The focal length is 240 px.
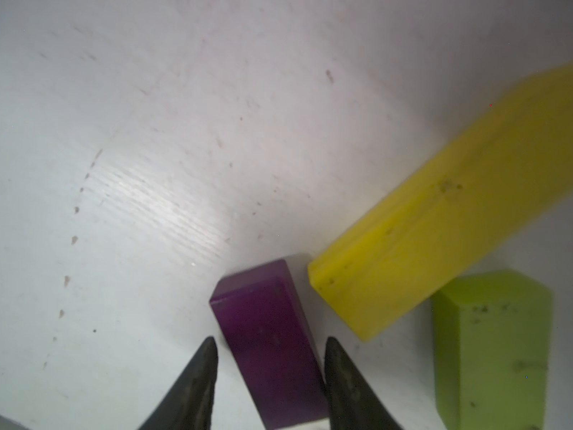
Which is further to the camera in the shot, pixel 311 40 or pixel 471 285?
pixel 471 285

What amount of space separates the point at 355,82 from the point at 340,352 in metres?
0.085

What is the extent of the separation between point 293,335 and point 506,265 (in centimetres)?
8.6

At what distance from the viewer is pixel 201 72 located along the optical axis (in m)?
0.076

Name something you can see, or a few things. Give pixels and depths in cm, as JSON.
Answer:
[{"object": "purple block", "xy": [266, 342], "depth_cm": 8.4}]

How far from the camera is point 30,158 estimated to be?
8.0 cm

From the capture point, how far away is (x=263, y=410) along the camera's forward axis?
90 millimetres

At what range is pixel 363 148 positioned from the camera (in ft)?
0.278

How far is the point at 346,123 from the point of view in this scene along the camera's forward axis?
0.270 feet

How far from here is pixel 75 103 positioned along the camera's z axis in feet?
0.249

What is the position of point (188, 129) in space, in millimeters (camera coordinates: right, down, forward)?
(-34, -27, 80)

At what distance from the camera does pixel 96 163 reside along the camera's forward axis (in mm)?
81

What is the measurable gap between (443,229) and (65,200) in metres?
0.133

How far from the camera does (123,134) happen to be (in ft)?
0.260

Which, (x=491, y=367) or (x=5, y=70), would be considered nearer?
(x=5, y=70)

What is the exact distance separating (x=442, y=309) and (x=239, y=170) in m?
0.090

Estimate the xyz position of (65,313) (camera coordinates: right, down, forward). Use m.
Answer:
(-0.096, 0.040, 0.096)
